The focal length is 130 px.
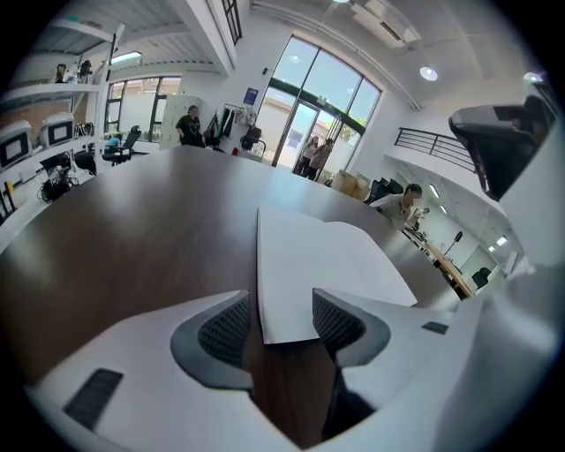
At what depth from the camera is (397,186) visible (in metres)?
1.639

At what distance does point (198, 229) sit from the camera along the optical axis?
0.186 meters

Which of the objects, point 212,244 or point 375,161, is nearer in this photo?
point 212,244

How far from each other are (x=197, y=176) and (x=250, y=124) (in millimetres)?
3832

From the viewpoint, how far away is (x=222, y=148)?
3465 millimetres

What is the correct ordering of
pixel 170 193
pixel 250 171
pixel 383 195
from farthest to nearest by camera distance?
1. pixel 383 195
2. pixel 250 171
3. pixel 170 193

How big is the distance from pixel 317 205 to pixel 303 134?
4.686 m

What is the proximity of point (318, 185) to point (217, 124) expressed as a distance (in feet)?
12.311

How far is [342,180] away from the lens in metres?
3.976

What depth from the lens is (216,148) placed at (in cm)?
333.1

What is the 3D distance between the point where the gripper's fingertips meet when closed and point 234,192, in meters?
0.273

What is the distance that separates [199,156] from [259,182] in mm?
284

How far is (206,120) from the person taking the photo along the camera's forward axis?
2.944 m

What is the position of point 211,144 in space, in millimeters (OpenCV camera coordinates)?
(-1984, -2282, 3197)

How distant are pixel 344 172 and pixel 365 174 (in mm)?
1514

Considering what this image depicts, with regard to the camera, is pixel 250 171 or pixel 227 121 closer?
pixel 250 171

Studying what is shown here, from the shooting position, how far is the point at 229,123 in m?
2.824

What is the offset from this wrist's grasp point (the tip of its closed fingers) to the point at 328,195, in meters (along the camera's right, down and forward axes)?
(0.226, -0.196, 0.517)

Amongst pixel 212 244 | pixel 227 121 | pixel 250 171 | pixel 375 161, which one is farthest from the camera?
pixel 375 161

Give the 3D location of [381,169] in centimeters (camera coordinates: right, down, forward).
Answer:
(422.5, -233.9, 459.1)

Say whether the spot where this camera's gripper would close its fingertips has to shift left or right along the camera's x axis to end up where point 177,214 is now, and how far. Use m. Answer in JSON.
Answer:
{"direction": "left", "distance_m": 0.182}

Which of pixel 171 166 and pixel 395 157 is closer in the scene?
pixel 171 166

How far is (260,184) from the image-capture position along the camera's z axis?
0.419 metres

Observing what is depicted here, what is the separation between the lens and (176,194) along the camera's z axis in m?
0.227

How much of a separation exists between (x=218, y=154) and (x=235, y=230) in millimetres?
517

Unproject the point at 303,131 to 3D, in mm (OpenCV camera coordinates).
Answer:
(739, -3160, 3930)
